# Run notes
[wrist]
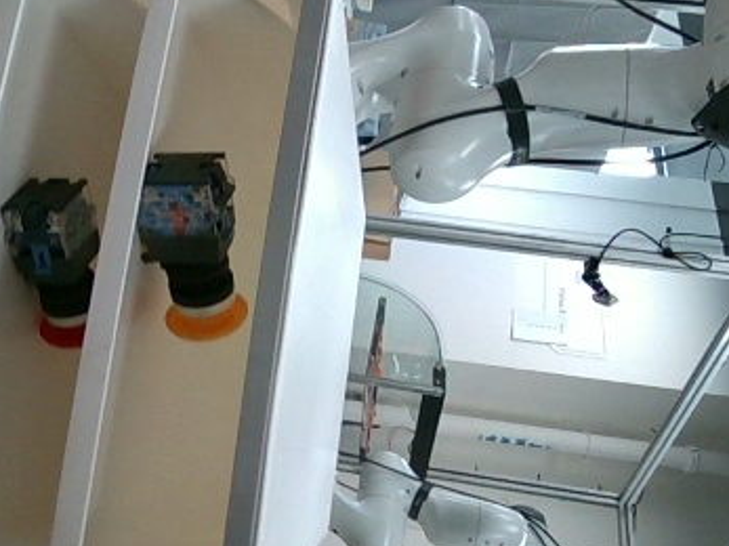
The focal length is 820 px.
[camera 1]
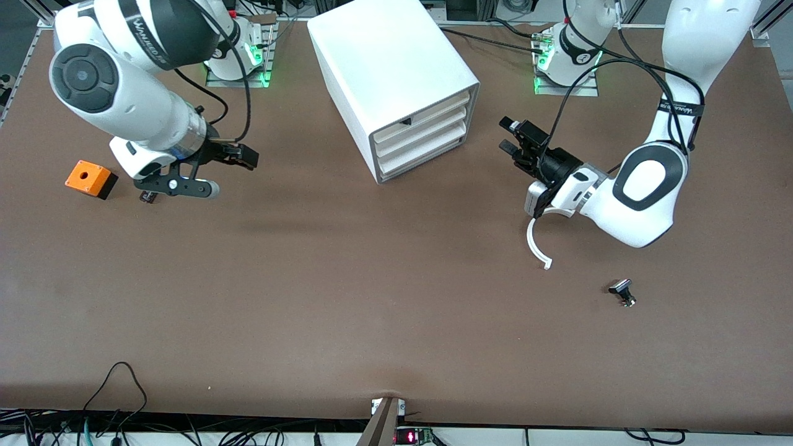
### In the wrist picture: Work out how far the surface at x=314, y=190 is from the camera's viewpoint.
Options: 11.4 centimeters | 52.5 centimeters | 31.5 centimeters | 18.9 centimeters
31.5 centimeters

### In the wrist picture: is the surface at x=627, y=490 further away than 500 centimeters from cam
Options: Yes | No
No

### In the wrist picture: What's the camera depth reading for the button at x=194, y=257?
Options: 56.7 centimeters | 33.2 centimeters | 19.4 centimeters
33.2 centimeters

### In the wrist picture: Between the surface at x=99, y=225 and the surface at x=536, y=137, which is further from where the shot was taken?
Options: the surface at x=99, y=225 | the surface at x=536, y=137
the surface at x=536, y=137

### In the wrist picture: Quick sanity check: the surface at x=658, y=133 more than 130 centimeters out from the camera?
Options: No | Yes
No

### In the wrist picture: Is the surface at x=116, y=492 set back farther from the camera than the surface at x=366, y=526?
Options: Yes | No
No

